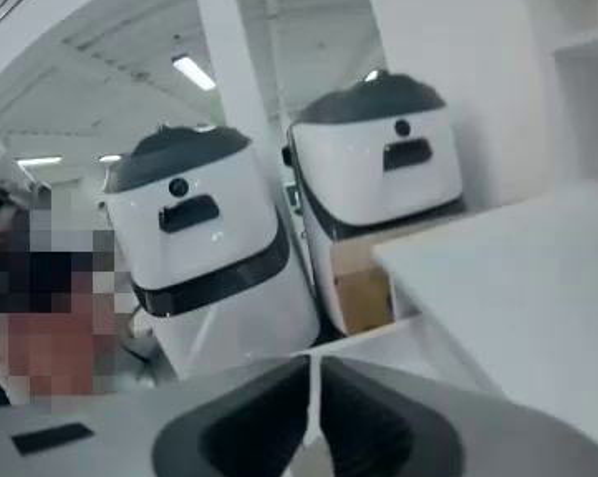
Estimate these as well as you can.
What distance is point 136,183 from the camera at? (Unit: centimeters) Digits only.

62.1

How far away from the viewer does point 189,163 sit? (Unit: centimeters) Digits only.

64.6

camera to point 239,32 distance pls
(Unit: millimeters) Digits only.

1127

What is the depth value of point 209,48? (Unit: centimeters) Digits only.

114.6

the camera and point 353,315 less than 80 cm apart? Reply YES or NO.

YES

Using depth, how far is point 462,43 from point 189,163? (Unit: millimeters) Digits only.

990

